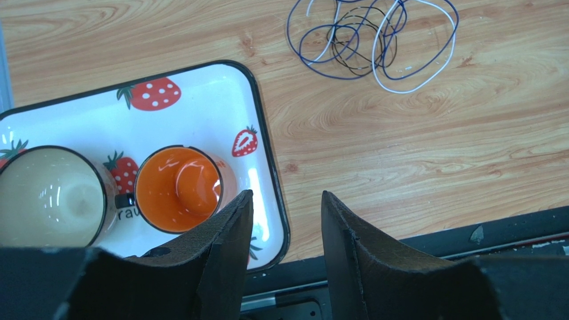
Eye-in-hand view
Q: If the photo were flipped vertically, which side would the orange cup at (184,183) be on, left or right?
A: Left.
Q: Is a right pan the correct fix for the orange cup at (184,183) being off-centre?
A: No.
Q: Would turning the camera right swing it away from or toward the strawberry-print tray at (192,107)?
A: Away from.
